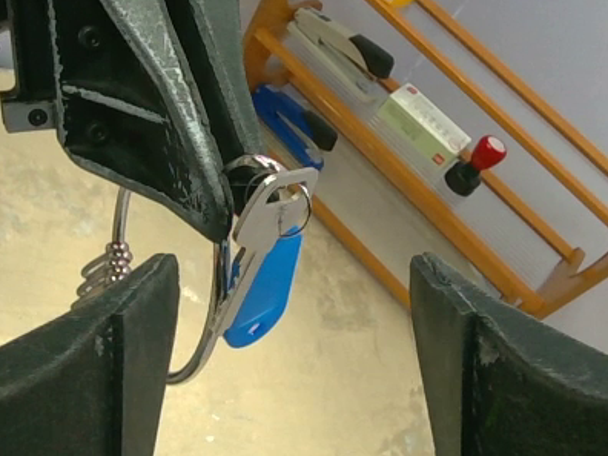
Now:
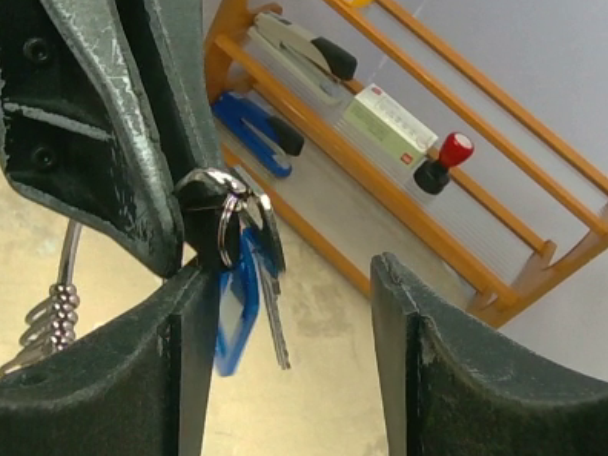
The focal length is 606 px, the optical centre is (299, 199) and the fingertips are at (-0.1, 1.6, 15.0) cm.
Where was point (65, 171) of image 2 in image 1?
[117, 145]
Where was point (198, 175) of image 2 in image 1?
[247, 160]
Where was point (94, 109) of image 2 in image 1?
[148, 95]
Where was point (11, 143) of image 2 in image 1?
[69, 120]
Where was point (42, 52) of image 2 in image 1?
[95, 40]
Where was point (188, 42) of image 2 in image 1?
[228, 32]
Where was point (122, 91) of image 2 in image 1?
[175, 81]
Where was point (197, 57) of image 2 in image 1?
[237, 47]
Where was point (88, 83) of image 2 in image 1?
[144, 73]
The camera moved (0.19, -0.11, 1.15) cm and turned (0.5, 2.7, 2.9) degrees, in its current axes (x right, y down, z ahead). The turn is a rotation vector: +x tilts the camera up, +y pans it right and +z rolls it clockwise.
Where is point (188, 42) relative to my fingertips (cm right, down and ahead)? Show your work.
Same point in image 1: (228, 32)
Lens distortion: small
With the camera's turn undone = (228, 32) rotated by (-0.5, -2.7, -2.9) degrees = (191, 41)
Disparity in x = 191 − 188 = 3 px, too small to triangulate
Depth ≈ 15.2 cm
Right of the camera = (x − centre x) × depth ÷ focal length = (188 − 299) × 15.2 ÷ 606 = -2.8 cm
Down from the camera = (y − centre y) × depth ÷ focal length = (42 − 199) × 15.2 ÷ 606 = -3.9 cm
Offset = (right, down, depth) − fingertips = (-2.8, -3.9, 15.2) − (-0.1, 1.6, 15.0) = (-2.7, -5.5, 0.2) cm
Would closing now pinch that exact spot? no
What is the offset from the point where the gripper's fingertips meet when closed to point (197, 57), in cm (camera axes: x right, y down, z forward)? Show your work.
Same point in image 1: (237, 47)
Lens distortion: small
With the camera's turn undone = (237, 47) rotated by (-0.5, -2.7, -2.9) degrees = (201, 56)
Disparity in x = 201 − 197 = 4 px, too small to triangulate
Depth ≈ 15.1 cm
Right of the camera = (x − centre x) × depth ÷ focal length = (197 − 299) × 15.1 ÷ 606 = -2.5 cm
Down from the camera = (y − centre y) × depth ÷ focal length = (57 − 199) × 15.1 ÷ 606 = -3.5 cm
Offset = (right, down, depth) − fingertips = (-2.5, -3.5, 15.1) − (-0.1, 1.6, 15.0) = (-2.4, -5.1, 0.1) cm
Would closing now pinch that exact spot? no
